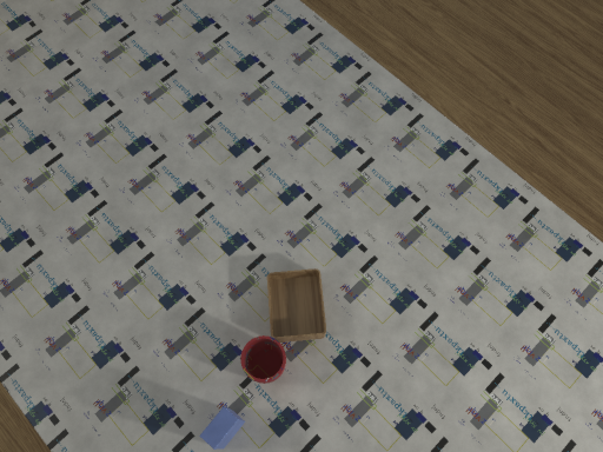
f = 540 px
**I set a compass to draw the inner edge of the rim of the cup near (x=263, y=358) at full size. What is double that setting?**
7 cm

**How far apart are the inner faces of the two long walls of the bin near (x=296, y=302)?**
9 cm

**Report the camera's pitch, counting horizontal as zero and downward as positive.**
68 deg

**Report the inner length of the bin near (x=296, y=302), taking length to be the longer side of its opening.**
12 cm

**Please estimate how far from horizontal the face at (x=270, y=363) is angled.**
0 deg

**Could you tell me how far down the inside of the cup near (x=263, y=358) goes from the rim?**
7 cm

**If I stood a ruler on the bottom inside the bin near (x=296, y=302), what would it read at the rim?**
4 cm

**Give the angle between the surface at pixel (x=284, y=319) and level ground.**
0 deg

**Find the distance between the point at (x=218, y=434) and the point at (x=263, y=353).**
18 cm

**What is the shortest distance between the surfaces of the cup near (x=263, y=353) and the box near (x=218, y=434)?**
6 cm

